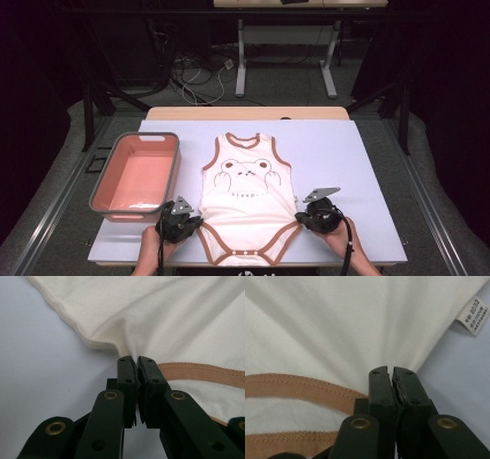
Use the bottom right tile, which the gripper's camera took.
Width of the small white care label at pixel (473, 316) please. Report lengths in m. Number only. 0.014
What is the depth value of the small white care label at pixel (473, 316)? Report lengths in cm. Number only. 13.6
